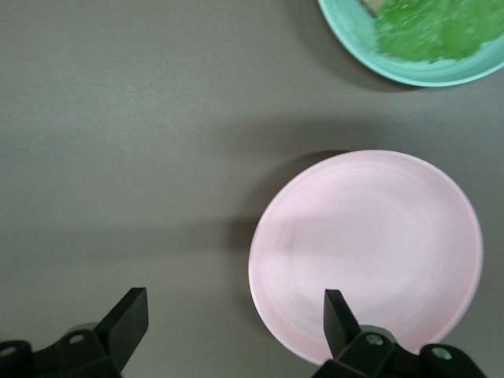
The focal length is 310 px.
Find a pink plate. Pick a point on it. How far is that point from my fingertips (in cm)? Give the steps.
Where the fingertips would meet: pixel (235, 307), depth ≈ 16.4 cm
Pink plate: pixel (366, 252), depth ≈ 28.1 cm
Forward = object depth - fingertip depth = 28.1 - 16.4 = 11.7 cm
Right of the fingertips ≈ 11.4 cm
Down from the fingertips ≈ -0.7 cm
Total distance = sqrt(forward^2 + right^2 + down^2) = sqrt(11.7^2 + 11.4^2 + (-0.7)^2) = 16.4 cm
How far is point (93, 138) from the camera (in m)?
0.25
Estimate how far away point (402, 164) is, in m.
0.25
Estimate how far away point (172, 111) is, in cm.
25.1
